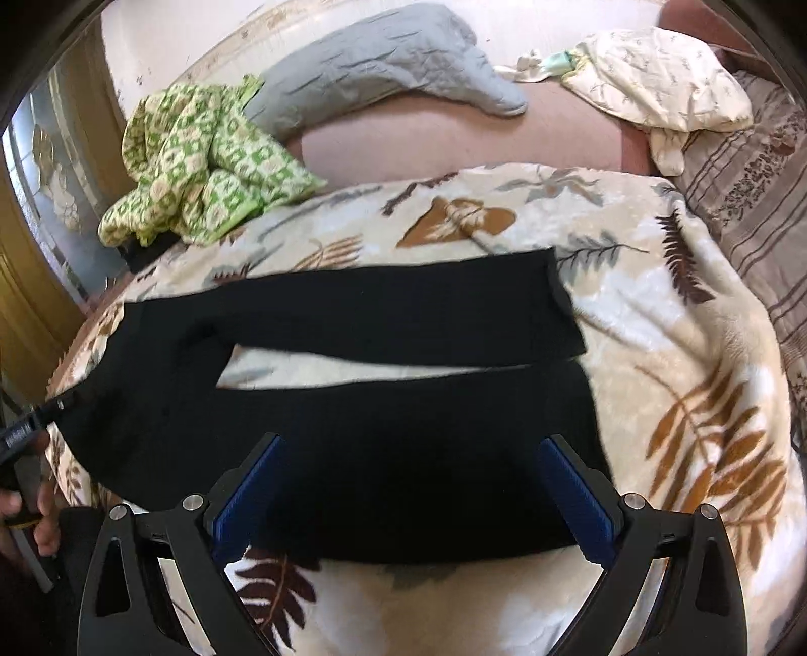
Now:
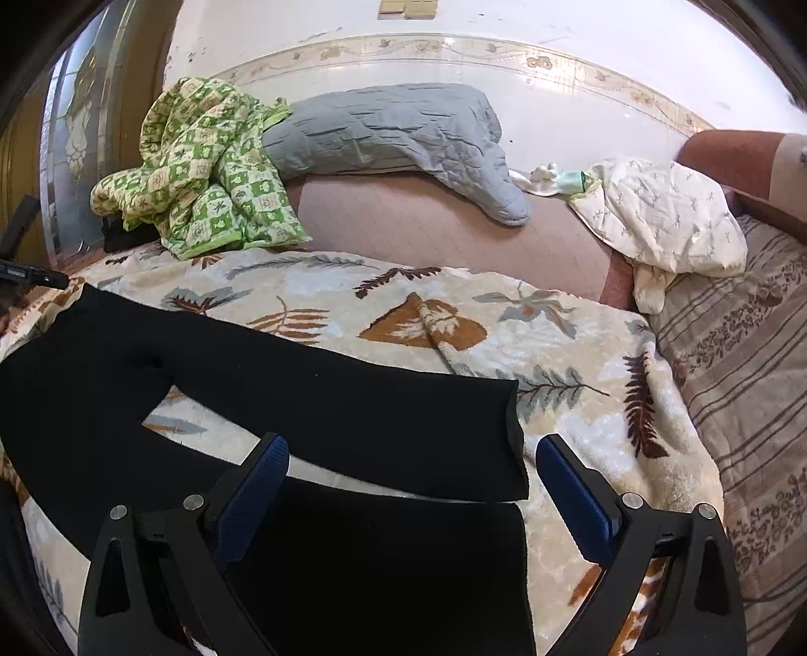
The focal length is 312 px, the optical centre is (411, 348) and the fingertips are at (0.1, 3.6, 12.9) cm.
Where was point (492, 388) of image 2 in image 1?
[530, 259]
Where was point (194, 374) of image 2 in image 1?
[250, 329]
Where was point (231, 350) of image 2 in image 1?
[280, 294]
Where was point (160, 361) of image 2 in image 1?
[213, 330]
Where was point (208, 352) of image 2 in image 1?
[259, 304]
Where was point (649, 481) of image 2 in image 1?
[702, 326]
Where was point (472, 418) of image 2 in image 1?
[517, 288]
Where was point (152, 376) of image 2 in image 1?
[210, 347]
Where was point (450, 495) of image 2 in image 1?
[513, 362]
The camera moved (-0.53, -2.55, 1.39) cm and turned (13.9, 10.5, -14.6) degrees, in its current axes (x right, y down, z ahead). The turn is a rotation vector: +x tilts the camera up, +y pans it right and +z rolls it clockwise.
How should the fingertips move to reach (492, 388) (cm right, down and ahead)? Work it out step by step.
Same point in image 1: (530, 259)
Lens distortion: too large to triangulate
Estimated depth ~ 25.4 cm
Right of the camera ~ 6.8 cm
Down from the camera ~ 3.4 cm
From the fingertips = (right, down, depth) - fingertips = (6.8, 3.4, 25.4) - (0.1, 3.6, 12.9) = (6.7, -0.2, 12.5) cm
Would closing now pinch that exact spot? no
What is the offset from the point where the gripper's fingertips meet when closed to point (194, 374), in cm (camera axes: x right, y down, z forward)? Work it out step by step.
Same point in image 1: (250, 329)
Lens distortion: too large to triangulate
Estimated depth ~ 21.6 cm
Right of the camera ~ -18.3 cm
Down from the camera ~ 2.2 cm
From the fingertips = (right, down, depth) - fingertips = (-18.3, 2.2, 21.6) - (0.1, 3.6, 12.9) = (-18.4, -1.4, 8.7) cm
Would closing now pinch that exact spot? no
